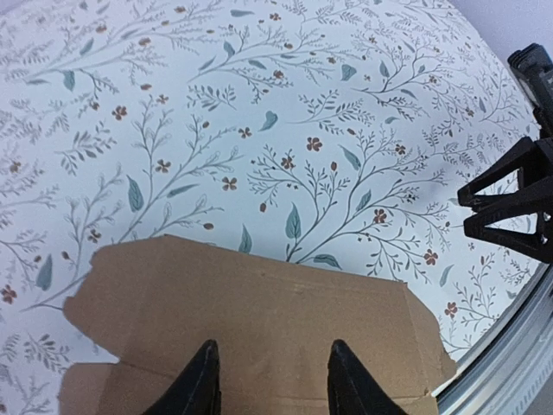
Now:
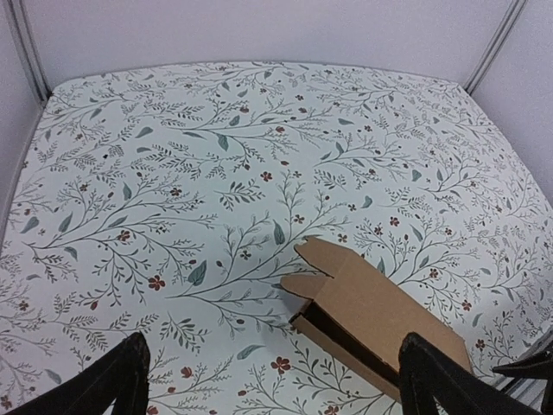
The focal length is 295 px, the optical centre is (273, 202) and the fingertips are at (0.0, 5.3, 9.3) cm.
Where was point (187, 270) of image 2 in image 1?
[34, 271]
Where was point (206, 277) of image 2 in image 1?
[53, 278]
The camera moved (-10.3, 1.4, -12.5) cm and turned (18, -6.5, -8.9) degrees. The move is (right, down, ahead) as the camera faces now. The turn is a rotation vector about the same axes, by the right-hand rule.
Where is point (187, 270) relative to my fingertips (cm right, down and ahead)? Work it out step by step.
In image 1: (34, 271)
Lens distortion: too large to triangulate
Depth by eye: about 32.1 cm
Right of the camera: about -9.8 cm
Down from the camera: about 7.7 cm
From the fingertips = (right, down, depth) - fingertips = (-9.8, 7.7, 32.1) - (0.0, 5.3, 9.3) = (-9.8, 2.4, 22.8) cm
Between the fingers? no
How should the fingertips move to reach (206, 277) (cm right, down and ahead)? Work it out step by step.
In image 1: (53, 278)
Lens distortion: too large to triangulate
Depth by eye: about 32.0 cm
Right of the camera: about -7.7 cm
Down from the camera: about 8.5 cm
From the fingertips = (right, down, depth) - fingertips = (-7.7, 8.5, 32.0) - (0.0, 5.3, 9.3) = (-7.7, 3.2, 22.7) cm
Between the fingers? no
